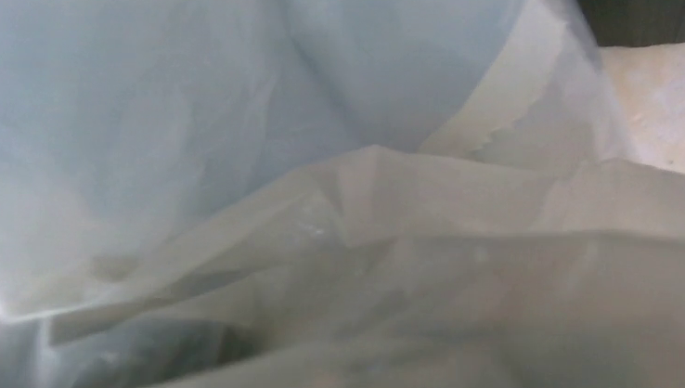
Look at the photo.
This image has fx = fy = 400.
Find the distance between the surface at 635,49 and the camera.
Answer: about 156 mm
Find the distance between the surface at 167,160 and the camera.
Answer: about 188 mm
Find the distance between the surface at 472,36 and the camera.
Answer: about 164 mm
Find the distance between the surface at 663,202 and the camera.
Answer: about 147 mm
Find the distance between the surface at 495,173 and the camera.
Answer: about 157 mm
